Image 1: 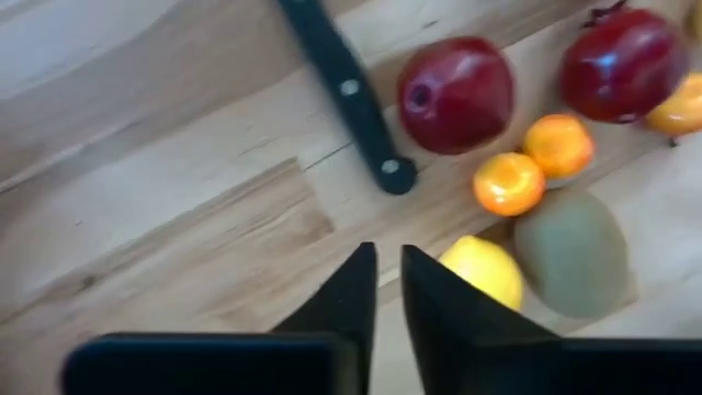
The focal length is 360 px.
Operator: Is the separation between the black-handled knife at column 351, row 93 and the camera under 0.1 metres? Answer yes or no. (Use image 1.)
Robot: no
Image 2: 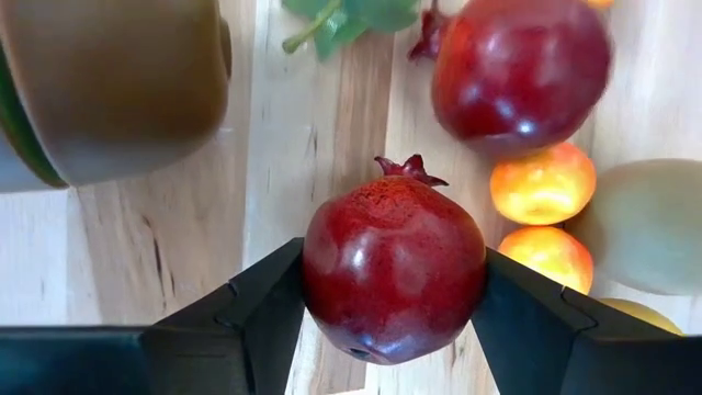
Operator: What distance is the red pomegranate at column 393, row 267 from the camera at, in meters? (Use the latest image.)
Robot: 0.079 metres
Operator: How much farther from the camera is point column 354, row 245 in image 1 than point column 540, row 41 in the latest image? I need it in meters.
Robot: 0.105 metres
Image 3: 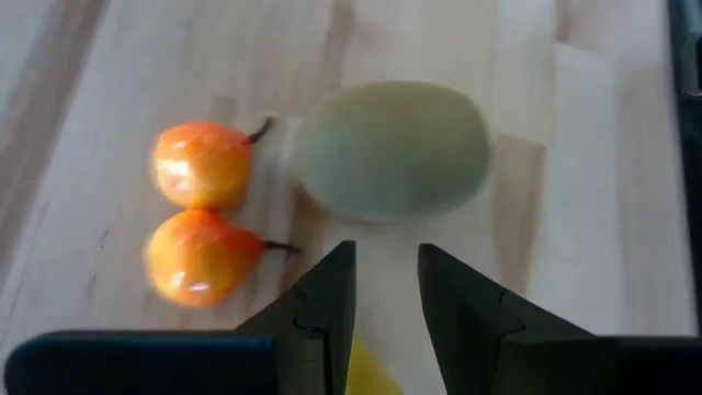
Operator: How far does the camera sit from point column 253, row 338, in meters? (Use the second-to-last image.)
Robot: 0.064 metres
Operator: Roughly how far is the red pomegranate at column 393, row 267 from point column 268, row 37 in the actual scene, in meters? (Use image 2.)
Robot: 0.075 metres
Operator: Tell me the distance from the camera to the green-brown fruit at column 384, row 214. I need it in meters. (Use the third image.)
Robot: 0.147 metres
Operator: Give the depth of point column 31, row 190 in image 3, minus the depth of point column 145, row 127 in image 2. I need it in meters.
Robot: 0.055 metres
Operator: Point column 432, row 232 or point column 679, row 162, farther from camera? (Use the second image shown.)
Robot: point column 679, row 162
